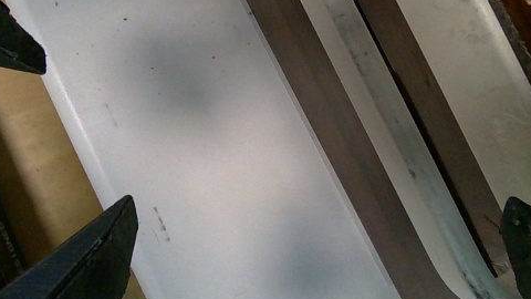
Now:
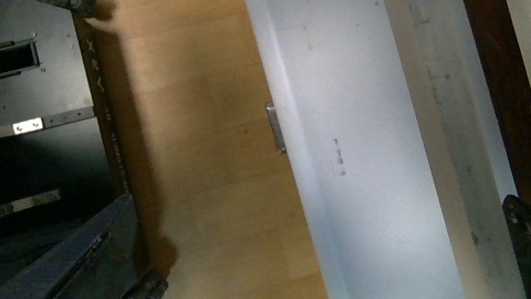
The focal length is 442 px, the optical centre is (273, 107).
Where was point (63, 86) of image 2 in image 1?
out of view
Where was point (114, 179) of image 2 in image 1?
[5, 272]
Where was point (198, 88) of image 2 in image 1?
hidden
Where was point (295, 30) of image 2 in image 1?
[97, 109]
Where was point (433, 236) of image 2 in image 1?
[267, 281]
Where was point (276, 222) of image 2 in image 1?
hidden
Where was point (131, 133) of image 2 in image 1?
[23, 216]
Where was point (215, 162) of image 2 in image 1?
hidden
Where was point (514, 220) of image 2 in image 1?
on the gripper
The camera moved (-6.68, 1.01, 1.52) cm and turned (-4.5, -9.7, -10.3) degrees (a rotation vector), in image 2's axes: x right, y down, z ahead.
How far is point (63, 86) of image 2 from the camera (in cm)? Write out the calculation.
In image 1: out of view, so can't triangulate
Depth: about 80.3 cm
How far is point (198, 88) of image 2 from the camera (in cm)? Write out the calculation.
In image 1: hidden, so can't triangulate
Depth: about 98.2 cm
